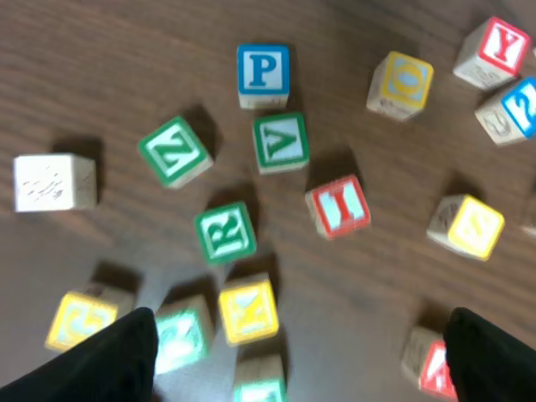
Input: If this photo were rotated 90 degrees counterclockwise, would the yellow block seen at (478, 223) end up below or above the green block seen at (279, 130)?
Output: above
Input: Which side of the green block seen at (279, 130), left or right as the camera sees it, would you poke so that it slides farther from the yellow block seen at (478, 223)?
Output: right
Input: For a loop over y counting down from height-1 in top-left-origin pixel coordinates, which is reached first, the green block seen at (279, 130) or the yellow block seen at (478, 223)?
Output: the yellow block
